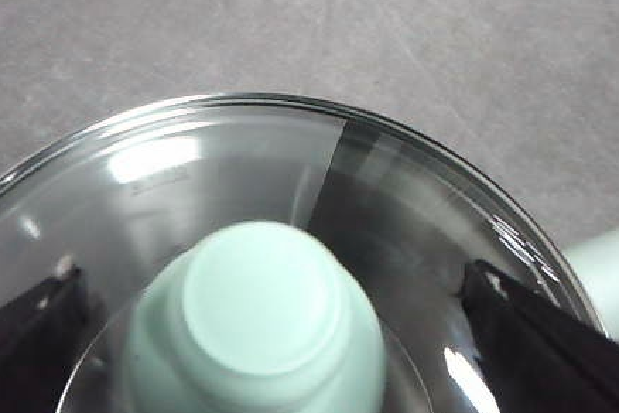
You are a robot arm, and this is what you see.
Is the gripper's aim off the lid near <126, 193> by no more than 20 mm?
No
How far forward is the lid near <126, 193>, measured from the fingertips along where the gripper points, in mm?
About 50 mm
